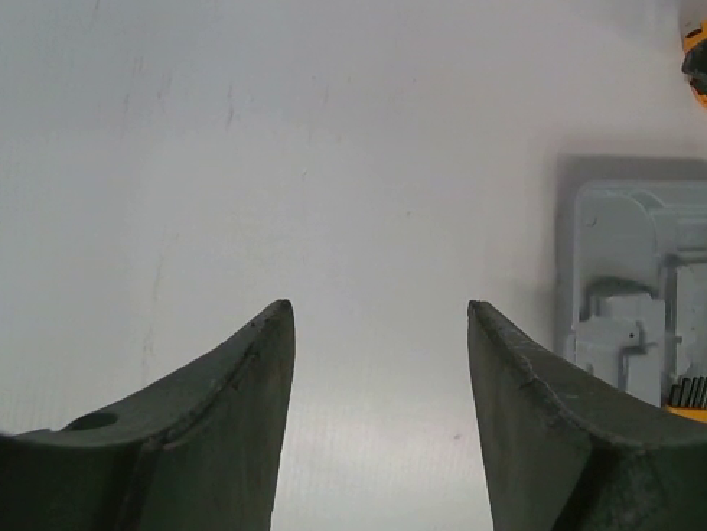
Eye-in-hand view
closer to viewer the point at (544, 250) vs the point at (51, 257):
The point at (51, 257)
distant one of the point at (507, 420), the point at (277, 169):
The point at (277, 169)
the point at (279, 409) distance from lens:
0.130 m
